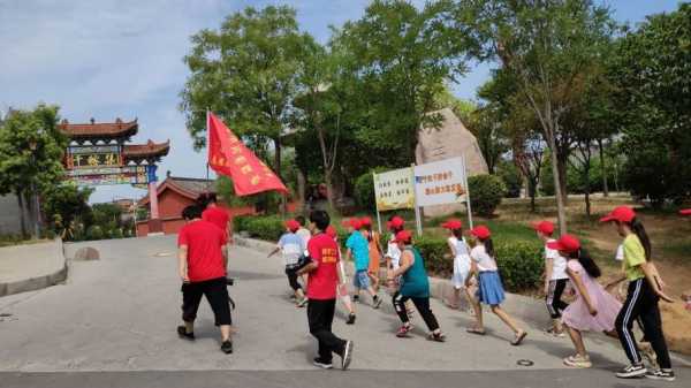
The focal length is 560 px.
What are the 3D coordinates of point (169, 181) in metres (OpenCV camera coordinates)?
(-12.15, -0.88, 38.50)

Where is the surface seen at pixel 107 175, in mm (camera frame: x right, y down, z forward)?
(-16620, -1288, 38906)

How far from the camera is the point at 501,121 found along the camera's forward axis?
84.3 feet

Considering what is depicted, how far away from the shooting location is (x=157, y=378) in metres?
5.30

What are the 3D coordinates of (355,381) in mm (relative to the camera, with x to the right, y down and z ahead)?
(91, 1750, 5191)

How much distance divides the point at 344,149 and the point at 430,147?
25.0 feet

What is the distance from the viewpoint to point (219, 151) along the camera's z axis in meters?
11.6

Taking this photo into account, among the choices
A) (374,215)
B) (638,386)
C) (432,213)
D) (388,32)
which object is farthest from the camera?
(374,215)

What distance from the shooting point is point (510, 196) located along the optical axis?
135ft

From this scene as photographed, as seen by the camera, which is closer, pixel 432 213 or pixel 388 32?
pixel 388 32

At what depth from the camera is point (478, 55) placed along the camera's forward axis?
12.8 m

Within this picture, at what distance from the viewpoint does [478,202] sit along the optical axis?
61.1 feet

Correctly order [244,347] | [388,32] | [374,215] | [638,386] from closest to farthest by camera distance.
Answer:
[638,386], [244,347], [388,32], [374,215]

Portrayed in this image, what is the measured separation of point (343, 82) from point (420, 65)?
4707 millimetres

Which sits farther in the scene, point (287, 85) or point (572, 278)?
point (287, 85)

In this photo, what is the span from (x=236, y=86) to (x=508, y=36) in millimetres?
12532

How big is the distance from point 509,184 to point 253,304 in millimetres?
33750

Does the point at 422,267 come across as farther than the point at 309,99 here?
No

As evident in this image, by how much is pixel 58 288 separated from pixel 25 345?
5733mm

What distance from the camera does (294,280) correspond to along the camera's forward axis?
8922mm

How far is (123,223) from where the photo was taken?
158ft

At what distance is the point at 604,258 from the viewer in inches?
479

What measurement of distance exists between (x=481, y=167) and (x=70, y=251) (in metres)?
16.4
